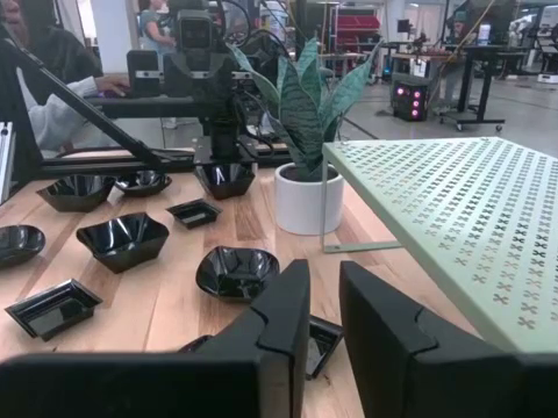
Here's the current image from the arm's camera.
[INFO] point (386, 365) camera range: 3 in.
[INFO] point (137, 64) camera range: 21 in.
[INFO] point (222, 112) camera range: 28 in.
